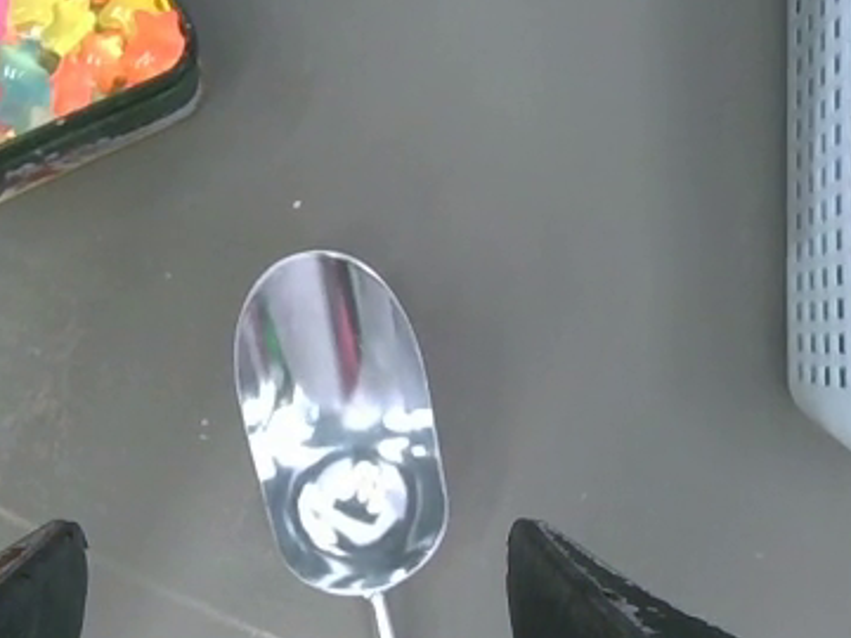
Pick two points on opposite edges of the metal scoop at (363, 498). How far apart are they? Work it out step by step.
Real size ≈ 5.8 cm
Endpoints: (270, 520), (443, 481)
Apparent size = √((443 - 270)² + (520 - 481)²) = 177 px
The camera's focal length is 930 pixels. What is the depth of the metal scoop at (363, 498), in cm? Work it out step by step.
Distance = focal length · real size / apparent size = 930 · 5.8 / 177 = 30.5 cm
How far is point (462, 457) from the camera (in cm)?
34.0
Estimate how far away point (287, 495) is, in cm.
29.8
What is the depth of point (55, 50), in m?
0.31
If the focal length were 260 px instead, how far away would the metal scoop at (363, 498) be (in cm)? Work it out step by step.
Distance = focal length · real size / apparent size = 260 · 5.8 / 177 = 8.5 cm
